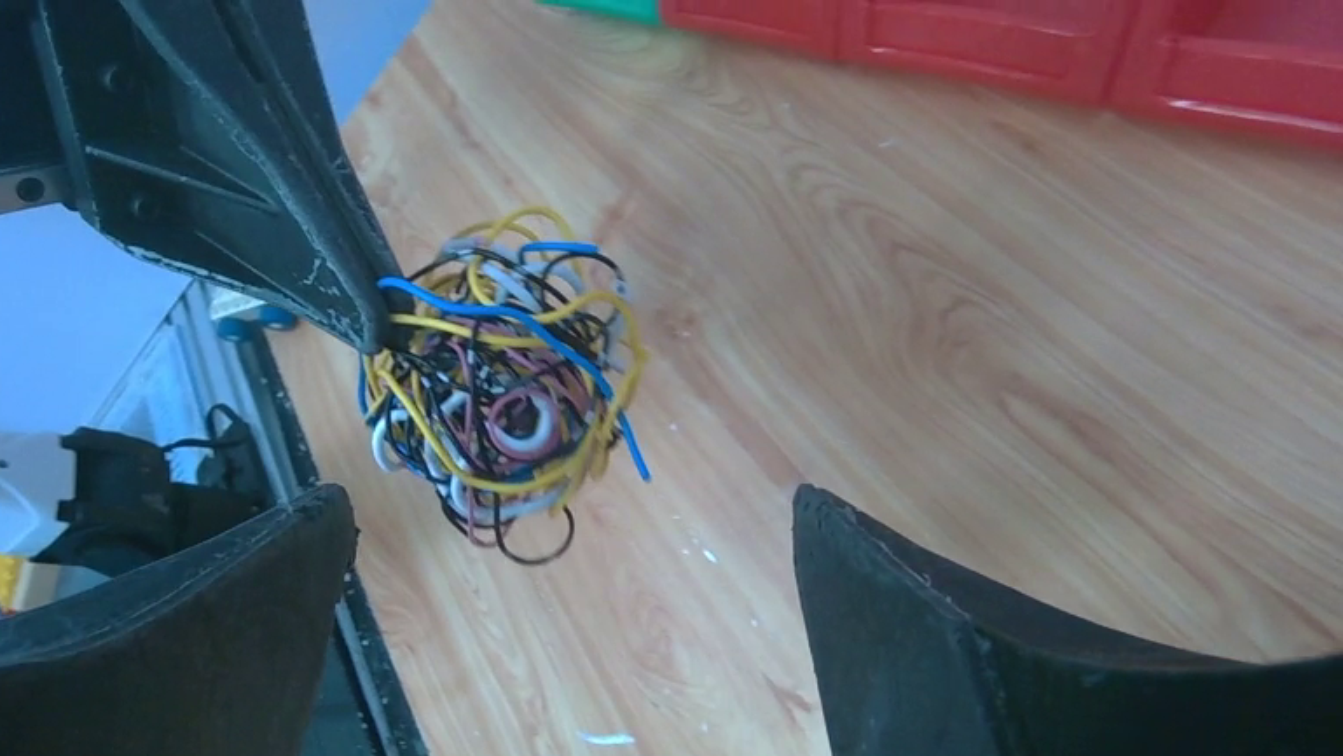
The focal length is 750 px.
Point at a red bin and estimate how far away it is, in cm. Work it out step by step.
Position in the image: (1031, 44)
Edges: (840, 51), (1122, 51)
Size in the image = 1122 - 840 = 282 px
Actual size: about 11.8 cm
Distance = focal length * actual size / size in the image = 750 * 11.8 / 282 = 31.4 cm
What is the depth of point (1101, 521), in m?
0.280
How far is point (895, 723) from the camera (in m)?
0.094
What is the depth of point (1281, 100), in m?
0.250
